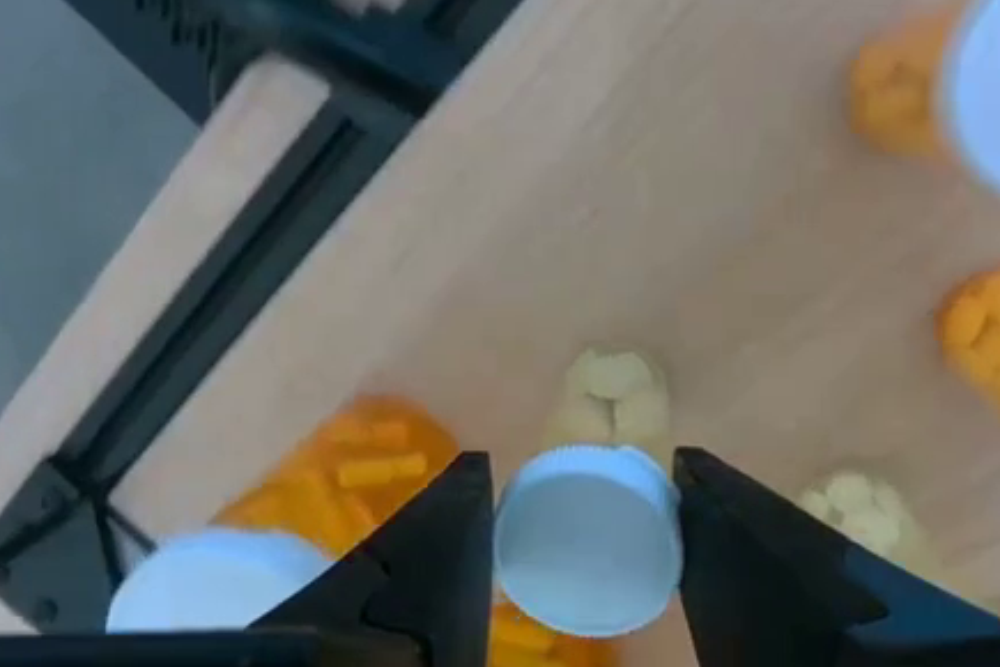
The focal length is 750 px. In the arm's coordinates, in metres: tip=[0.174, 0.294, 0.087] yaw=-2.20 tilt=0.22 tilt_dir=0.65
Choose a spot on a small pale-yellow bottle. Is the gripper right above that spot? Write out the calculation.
Small pale-yellow bottle: pixel (614, 396)
Where the gripper would land: (577, 486)
Gap right in the picture ≈ 0.002 m
Gap up in the picture ≈ -0.002 m
Picture right, in the arm's axes = (cos(yaw), sin(yaw)) = (cos(-2.20), sin(-2.20)) = (-0.589, -0.808)
Picture up, in the arm's axes = (-sin(yaw), cos(yaw)) = (0.808, -0.589)
Move = gap right × picture right + gap up × picture up = 0.002 × (-0.589, -0.808) + (-0.002) × (0.808, -0.589) = (-0.003, 0.000) m
Target = tip + move = (0.174, 0.294) + (-0.003, 0.000) = (0.171, 0.294) m
Length of the move = √((-0.003)² + 0.000²) = 0.003 m
Lined up (within 0.02 m)? 0.003 < 0.02, so yes
